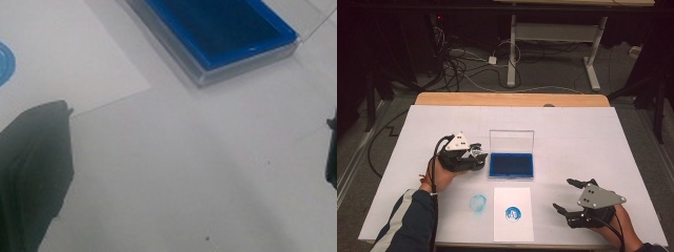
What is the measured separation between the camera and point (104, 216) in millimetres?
162

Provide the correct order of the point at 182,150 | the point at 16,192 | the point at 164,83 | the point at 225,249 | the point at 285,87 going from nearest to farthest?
the point at 16,192
the point at 225,249
the point at 182,150
the point at 164,83
the point at 285,87

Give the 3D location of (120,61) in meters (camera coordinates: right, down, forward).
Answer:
(-0.028, -0.038, 0.219)

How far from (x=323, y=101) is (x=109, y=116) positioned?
14.1cm

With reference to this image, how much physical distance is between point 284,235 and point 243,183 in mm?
31

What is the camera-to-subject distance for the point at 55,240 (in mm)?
151

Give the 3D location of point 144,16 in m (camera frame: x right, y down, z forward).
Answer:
(-0.016, -0.071, 0.242)

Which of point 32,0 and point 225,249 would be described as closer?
point 225,249

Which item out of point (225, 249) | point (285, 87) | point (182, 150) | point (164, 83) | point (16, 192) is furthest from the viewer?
point (285, 87)

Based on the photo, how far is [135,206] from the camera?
0.552ft

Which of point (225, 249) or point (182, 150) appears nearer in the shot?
point (225, 249)

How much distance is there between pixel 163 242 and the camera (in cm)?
16.1

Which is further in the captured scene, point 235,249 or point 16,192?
point 235,249

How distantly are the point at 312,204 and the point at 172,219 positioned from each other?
76mm

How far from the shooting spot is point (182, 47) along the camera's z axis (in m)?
0.223

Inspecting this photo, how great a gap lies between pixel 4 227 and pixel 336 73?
255 mm

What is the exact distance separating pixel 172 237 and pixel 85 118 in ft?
0.238

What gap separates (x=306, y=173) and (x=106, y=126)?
0.110m

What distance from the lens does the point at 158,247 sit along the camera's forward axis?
0.523 feet

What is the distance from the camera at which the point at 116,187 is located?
172mm

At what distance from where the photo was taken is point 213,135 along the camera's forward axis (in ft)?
0.668

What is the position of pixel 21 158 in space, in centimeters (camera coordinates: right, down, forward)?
(-2.7, 0.6, 7.0)

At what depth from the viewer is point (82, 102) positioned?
0.195m
